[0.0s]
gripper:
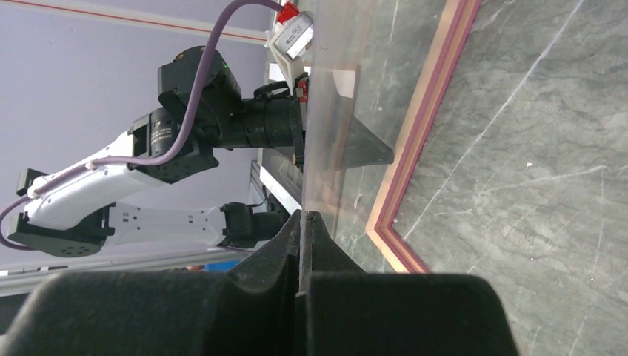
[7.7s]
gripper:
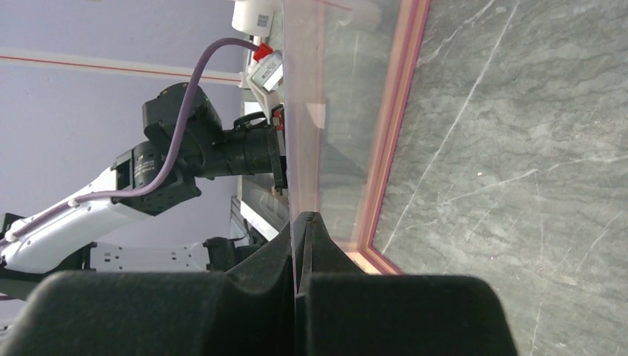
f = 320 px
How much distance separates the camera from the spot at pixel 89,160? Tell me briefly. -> It's 753 mm away.
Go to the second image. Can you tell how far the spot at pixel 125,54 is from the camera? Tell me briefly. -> Somewhere near 736 mm.
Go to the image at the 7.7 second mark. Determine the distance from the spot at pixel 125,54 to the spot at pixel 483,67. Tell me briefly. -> Around 771 mm.
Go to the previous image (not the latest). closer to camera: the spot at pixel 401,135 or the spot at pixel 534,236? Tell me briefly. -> The spot at pixel 534,236 sits closer.
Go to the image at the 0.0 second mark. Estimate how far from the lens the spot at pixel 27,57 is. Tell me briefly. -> It's roughly 647 mm from the lens.
